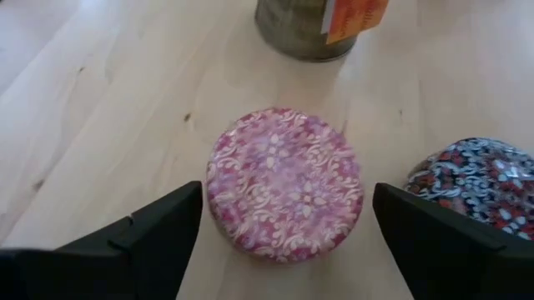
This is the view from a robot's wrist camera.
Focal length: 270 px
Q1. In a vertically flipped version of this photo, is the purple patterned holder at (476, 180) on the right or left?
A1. Right.

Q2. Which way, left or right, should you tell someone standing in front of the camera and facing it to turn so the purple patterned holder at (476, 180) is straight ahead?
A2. Left.

